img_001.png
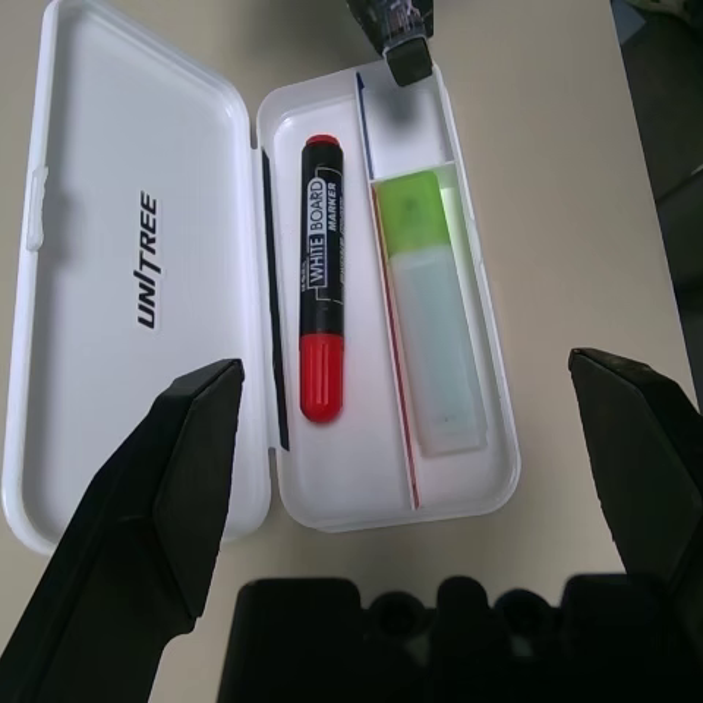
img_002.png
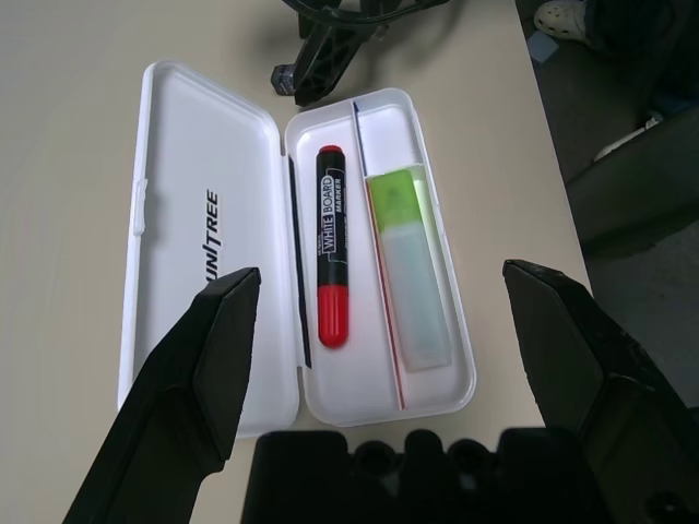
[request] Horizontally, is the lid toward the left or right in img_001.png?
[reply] left
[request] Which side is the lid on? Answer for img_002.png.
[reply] left
